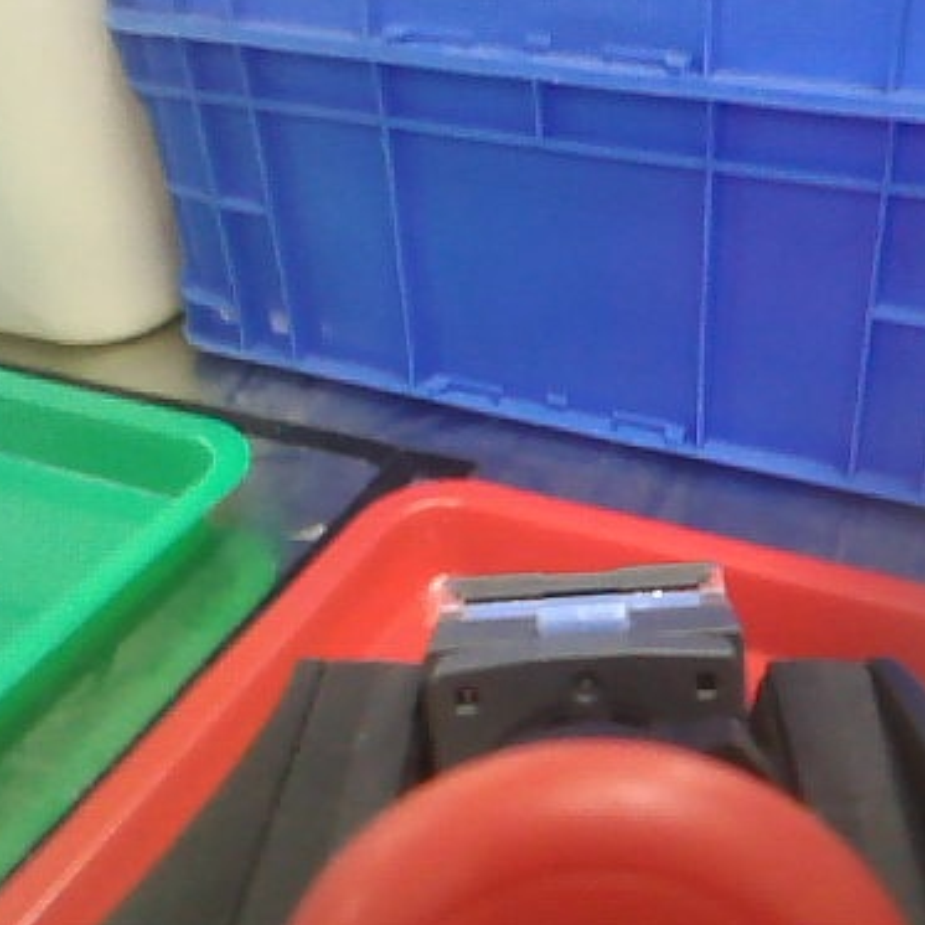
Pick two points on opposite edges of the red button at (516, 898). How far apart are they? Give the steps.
Physical span ≈ 3.6 cm
Edge pixels: (306, 898), (889, 898)
Apparent span = 889 - 306 = 583 px
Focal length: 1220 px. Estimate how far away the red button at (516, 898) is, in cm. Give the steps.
Depth = focal length · physical span / apparent span = 1220 · 3.6 / 583 = 7.5 cm
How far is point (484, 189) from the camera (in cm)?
49.0
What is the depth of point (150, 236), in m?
0.594
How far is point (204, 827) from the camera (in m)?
0.093
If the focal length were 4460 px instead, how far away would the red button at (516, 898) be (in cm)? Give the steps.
Depth = focal length · physical span / apparent span = 4460 · 3.6 / 583 = 27.5 cm
